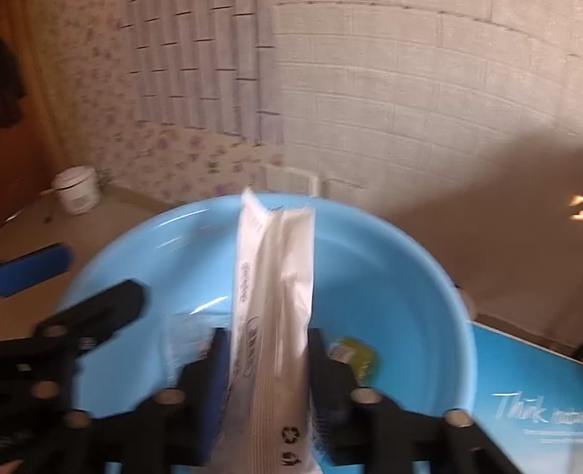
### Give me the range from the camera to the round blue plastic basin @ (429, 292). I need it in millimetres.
180 mm

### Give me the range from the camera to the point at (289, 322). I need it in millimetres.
115 mm

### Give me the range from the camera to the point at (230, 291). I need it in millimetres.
268 mm

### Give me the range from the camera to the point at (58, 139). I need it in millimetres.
1558 mm

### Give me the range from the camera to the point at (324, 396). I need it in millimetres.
76 mm

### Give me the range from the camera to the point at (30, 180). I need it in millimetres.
1523 mm

